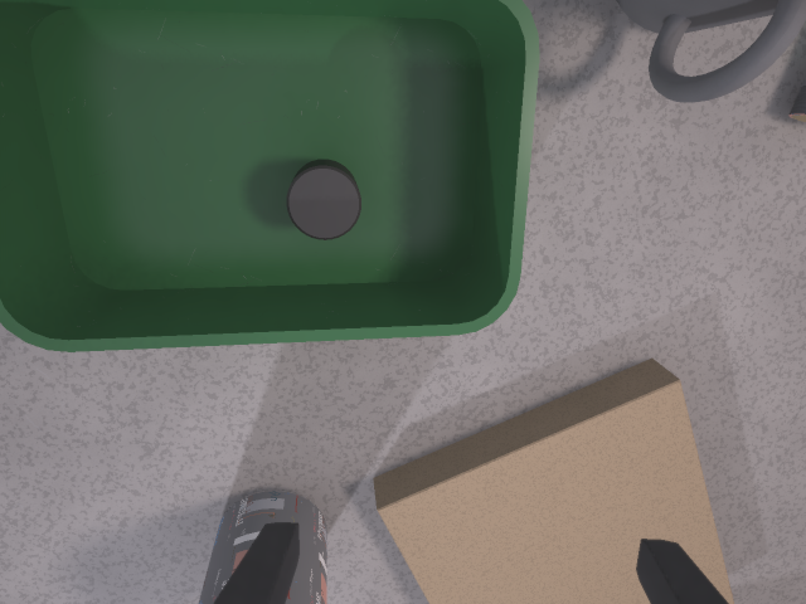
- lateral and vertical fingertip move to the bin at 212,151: left by 111 millimetres; up by 76 millimetres
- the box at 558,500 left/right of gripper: right
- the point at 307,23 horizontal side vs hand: left
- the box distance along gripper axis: 191 millimetres
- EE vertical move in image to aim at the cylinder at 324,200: up
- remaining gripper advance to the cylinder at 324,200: 148 millimetres
